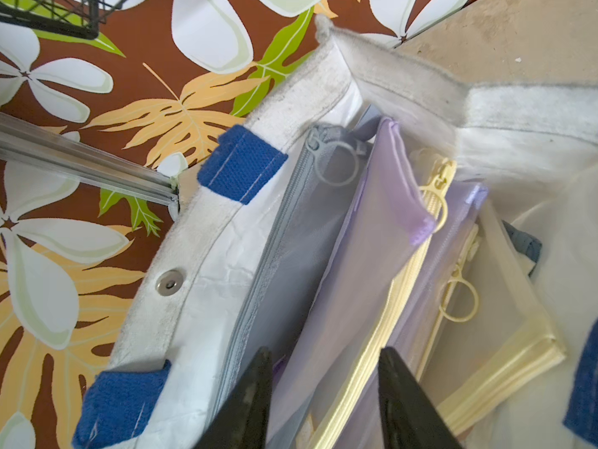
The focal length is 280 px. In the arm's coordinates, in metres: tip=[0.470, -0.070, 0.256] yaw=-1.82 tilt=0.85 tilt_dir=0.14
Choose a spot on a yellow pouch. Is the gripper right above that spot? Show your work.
Yellow pouch: pixel (491, 330)
Where the gripper would land: (373, 339)
Error right in the picture ≈ 0.057 m
Error up in the picture ≈ 0.005 m
Picture right, in the arm's axes = (cos(yaw), sin(yaw)) = (cos(-1.82), sin(-1.82)) = (-0.247, -0.969)
Picture up, in the arm's axes = (-sin(yaw), cos(yaw)) = (0.969, -0.247)
Move = error right × picture right + error up × picture up = 0.057 × (-0.247, -0.969) + 0.005 × (0.969, -0.247) = (-0.009, -0.056) m
Target = tip + move = (0.470, -0.070) + (-0.009, -0.056) = (0.461, -0.126) m
Distance to move = √((-0.009)² + (-0.056)²) = 0.057 m
Lined up (within 0.02 m)? 0.057 ≥ 0.02, so no
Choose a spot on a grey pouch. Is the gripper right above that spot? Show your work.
Grey pouch: pixel (289, 235)
Where the gripper would land: (373, 339)
Error right in the picture ≈ -0.047 m
Error up in the picture ≈ 0.054 m
Picture right, in the arm's axes = (cos(yaw), sin(yaw)) = (cos(-1.82), sin(-1.82)) = (-0.247, -0.969)
Picture up, in the arm's axes = (-sin(yaw), cos(yaw)) = (0.969, -0.247)
Move = error right × picture right + error up × picture up = -0.047 × (-0.247, -0.969) + 0.054 × (0.969, -0.247) = (0.064, 0.032) m
Target = tip + move = (0.470, -0.070) + (0.064, 0.032) = (0.534, -0.038) m
Distance to move = √(0.064² + 0.032²) = 0.072 m
Lined up (within 0.02 m)? 0.072 ≥ 0.02, so no
